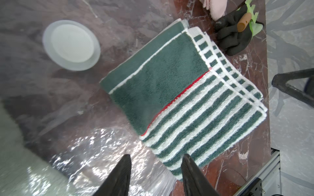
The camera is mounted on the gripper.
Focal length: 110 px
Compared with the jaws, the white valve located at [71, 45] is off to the left.
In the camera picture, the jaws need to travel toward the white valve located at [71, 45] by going up.
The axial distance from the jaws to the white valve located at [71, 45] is 0.07 m.
